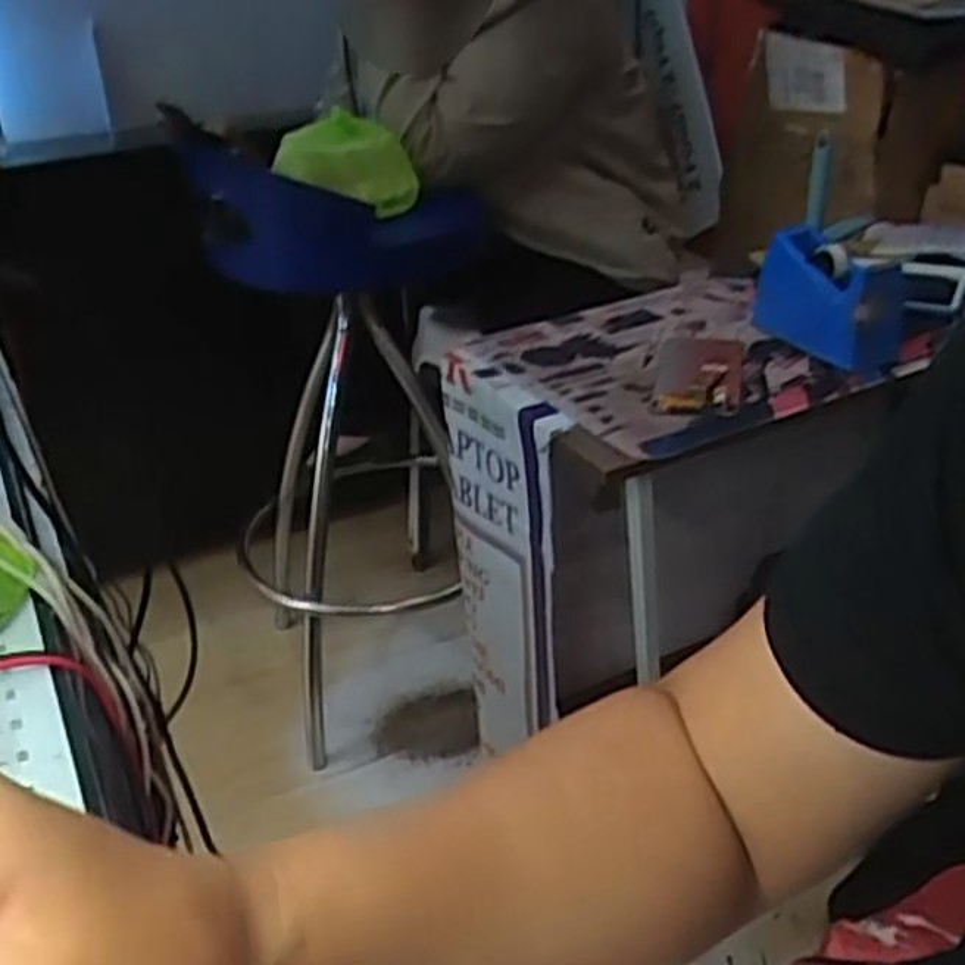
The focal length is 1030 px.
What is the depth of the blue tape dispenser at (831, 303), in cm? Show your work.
Edge pixels: (760, 267), (903, 332)
Actual span ≈ 13.8 cm
Span in the image = √((903 − 760)² + (332 − 267)²) = 157 px
Distance = focal length × actual span ÷ span in the image = 1030 × 13.8 ÷ 157 = 90.5 cm
